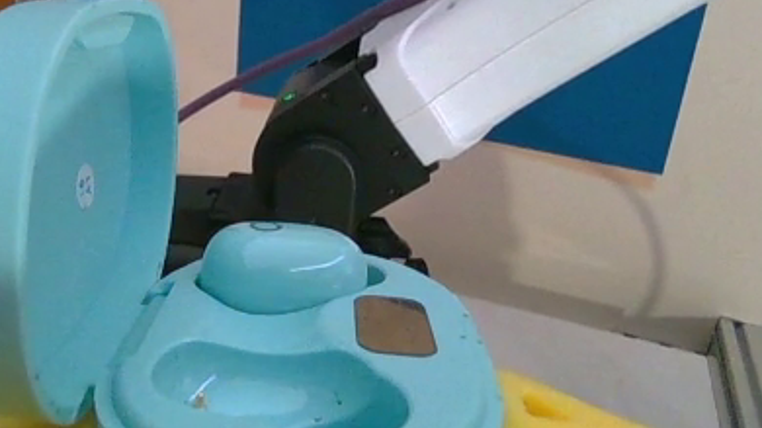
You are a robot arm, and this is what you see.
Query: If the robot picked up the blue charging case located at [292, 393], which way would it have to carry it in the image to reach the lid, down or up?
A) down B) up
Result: B)
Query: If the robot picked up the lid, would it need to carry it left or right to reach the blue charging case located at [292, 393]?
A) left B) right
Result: B)
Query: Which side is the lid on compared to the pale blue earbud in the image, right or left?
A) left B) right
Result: A)
